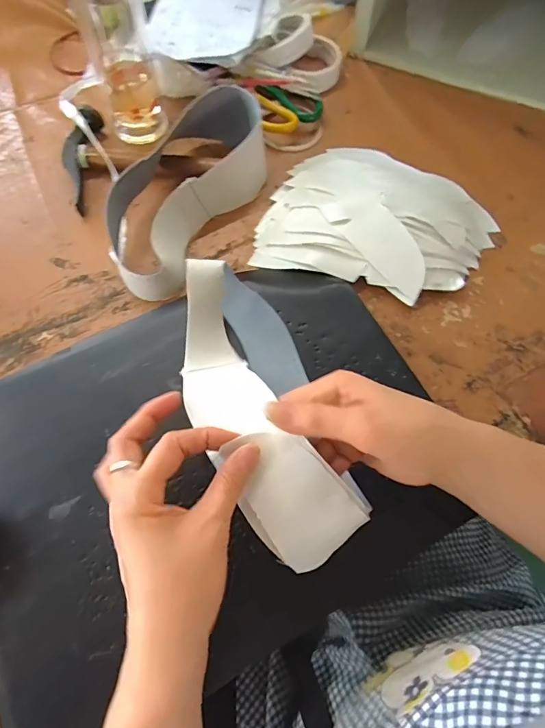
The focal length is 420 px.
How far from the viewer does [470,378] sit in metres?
0.421

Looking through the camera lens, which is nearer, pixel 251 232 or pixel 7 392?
pixel 7 392

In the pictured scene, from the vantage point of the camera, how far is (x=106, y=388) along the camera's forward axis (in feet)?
1.279

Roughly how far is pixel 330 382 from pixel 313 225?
24.9 centimetres

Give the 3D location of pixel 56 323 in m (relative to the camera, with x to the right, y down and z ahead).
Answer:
(-0.226, -0.042, 0.435)

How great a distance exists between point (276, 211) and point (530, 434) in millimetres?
357

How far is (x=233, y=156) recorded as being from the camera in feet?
1.549

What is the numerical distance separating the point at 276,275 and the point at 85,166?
0.886 ft

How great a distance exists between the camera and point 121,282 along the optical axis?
456 millimetres

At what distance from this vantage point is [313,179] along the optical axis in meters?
0.498

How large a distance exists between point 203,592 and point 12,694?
0.631 feet

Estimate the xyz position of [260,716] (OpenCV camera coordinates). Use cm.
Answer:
(-1.1, 32.9, 38.8)

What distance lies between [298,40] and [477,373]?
1.616 feet

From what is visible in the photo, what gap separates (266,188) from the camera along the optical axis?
0.516 m

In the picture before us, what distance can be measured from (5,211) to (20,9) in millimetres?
364

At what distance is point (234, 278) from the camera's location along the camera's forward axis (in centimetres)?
41.4

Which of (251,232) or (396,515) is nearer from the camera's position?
(251,232)

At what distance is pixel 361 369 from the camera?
407 millimetres

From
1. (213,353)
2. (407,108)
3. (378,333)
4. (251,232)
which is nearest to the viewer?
(213,353)

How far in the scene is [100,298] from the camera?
0.448 meters

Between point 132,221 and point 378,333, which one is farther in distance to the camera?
point 132,221

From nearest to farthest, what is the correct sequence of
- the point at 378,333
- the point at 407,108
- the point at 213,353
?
the point at 213,353, the point at 378,333, the point at 407,108

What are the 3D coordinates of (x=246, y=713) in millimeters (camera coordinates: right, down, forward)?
(-25, 329, 392)
